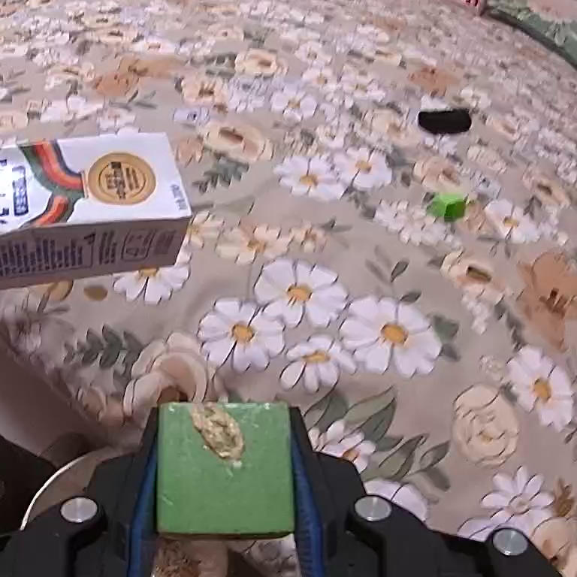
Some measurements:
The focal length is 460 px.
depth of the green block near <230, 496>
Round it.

About 9 cm

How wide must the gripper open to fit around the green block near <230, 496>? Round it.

About 3 cm

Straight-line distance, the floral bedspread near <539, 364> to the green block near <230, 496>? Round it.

About 38 cm

